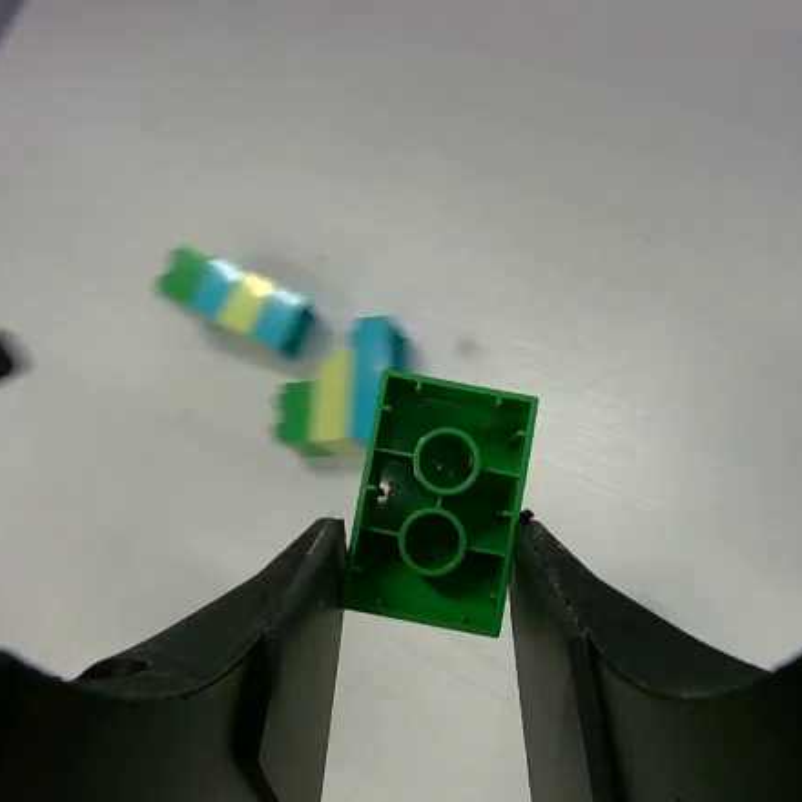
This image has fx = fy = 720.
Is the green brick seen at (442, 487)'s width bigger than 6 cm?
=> Nope
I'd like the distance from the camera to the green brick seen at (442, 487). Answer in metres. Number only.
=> 0.141
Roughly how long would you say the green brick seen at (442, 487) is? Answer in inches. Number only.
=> 1.8
